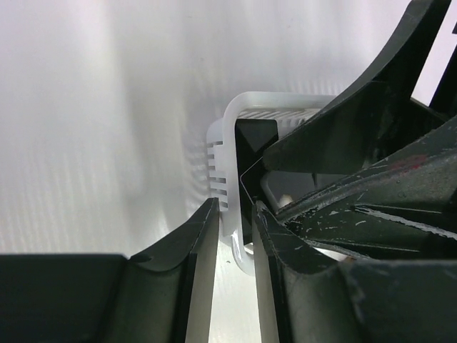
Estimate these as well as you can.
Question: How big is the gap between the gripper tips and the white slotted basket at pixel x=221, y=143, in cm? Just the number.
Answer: 4.0

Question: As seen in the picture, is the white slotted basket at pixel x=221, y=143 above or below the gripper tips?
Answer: above

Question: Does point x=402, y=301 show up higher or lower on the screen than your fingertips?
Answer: lower

